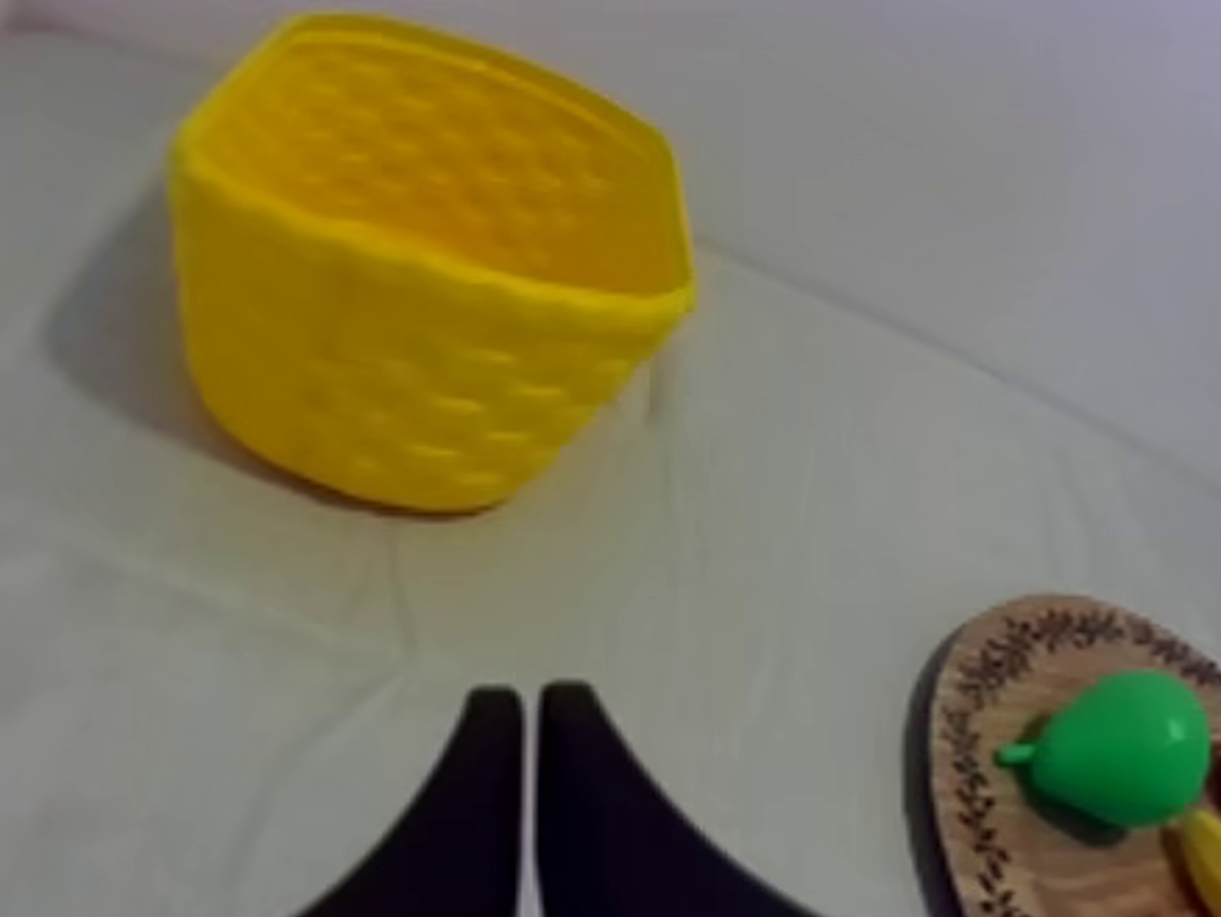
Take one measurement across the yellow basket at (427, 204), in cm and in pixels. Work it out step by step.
Physical size ≈ 17.3 cm
Opposite edges: (172, 173), (640, 360)
Size in the image = √((640 − 172)² + (360 − 173)²) = 504 px
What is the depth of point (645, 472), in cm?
49.4
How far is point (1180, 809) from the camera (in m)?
0.38
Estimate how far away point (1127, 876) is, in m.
0.40
